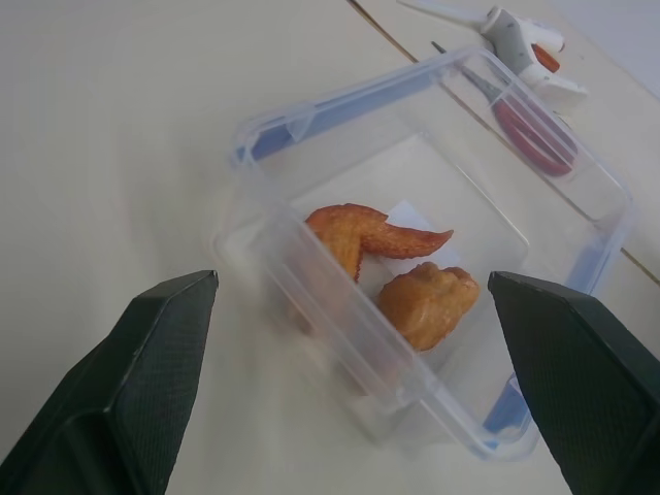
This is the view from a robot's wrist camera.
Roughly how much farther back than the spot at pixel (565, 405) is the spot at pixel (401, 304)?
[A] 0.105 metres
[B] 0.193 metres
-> A
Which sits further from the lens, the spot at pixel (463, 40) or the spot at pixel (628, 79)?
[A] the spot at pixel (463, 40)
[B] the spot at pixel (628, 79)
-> B
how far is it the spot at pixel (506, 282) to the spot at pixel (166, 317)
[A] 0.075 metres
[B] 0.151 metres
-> A
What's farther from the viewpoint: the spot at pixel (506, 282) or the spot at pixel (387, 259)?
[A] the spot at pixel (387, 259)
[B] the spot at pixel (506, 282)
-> A
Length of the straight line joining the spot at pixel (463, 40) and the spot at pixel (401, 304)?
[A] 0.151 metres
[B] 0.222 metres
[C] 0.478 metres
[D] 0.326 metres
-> D
